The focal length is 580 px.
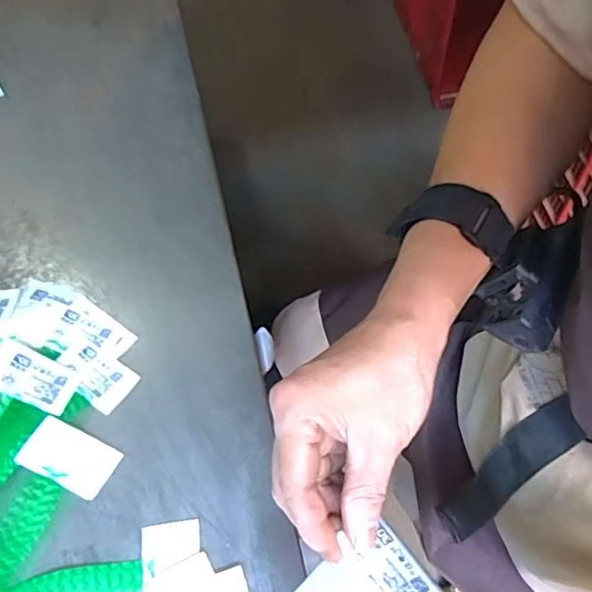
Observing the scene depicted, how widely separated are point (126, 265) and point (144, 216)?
0.06 m

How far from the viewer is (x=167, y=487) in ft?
1.33

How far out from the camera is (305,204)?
5.346 ft

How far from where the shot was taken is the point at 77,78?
0.66 m

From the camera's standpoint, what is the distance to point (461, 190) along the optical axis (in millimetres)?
299

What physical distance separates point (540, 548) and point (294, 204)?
4.404 ft

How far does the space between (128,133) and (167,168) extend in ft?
0.21

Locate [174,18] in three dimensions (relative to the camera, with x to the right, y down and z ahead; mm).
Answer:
(-132, -301, 707)

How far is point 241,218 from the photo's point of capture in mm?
1567

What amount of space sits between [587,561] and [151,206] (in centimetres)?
45.7

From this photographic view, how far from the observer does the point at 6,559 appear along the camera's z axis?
1.210 ft

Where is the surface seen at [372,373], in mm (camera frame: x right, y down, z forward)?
(35, 36, 257)

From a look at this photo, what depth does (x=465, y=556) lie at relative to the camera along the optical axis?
0.47 meters

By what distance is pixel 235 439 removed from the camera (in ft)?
1.41

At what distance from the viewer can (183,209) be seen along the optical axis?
0.55 metres

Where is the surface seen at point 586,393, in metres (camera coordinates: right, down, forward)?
(0.148, 0.050, 0.278)

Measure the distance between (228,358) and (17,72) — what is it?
0.41 m

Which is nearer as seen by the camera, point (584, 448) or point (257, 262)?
point (584, 448)

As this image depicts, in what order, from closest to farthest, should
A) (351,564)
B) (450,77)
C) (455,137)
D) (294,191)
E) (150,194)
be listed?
1. (351,564)
2. (455,137)
3. (150,194)
4. (294,191)
5. (450,77)

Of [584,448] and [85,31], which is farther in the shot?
[85,31]

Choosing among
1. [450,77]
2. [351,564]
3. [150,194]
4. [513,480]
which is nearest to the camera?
[351,564]

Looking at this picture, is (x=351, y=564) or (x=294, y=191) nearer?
(x=351, y=564)

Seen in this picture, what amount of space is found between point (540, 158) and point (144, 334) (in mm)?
320
